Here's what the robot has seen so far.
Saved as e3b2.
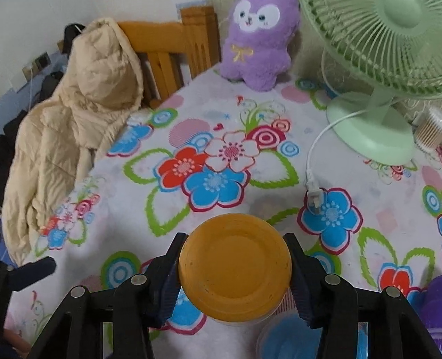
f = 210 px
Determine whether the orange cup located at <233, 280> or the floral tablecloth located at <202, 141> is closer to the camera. orange cup
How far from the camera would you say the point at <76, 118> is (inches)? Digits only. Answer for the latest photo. 19
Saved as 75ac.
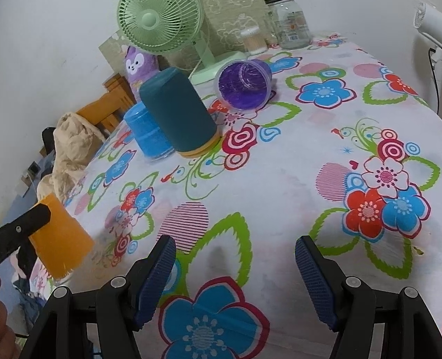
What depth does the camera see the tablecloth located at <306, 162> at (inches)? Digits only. 7
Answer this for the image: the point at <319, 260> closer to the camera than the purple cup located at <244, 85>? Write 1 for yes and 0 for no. 1
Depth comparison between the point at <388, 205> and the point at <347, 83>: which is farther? point at <347, 83>
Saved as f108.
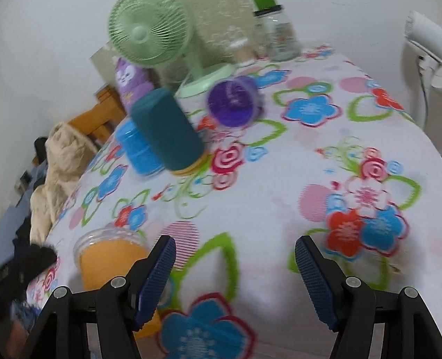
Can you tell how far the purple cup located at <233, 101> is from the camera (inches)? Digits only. 13
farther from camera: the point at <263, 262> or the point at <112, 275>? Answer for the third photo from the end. point at <112, 275>
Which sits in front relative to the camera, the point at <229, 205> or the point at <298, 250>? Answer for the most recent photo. point at <298, 250>
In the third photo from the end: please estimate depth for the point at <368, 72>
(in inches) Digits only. 7
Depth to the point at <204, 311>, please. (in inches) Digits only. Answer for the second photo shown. 5
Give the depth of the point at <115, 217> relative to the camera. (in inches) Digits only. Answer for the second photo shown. 11
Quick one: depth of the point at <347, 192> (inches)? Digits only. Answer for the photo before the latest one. 6
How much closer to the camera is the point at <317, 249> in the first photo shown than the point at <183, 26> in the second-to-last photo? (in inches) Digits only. 7
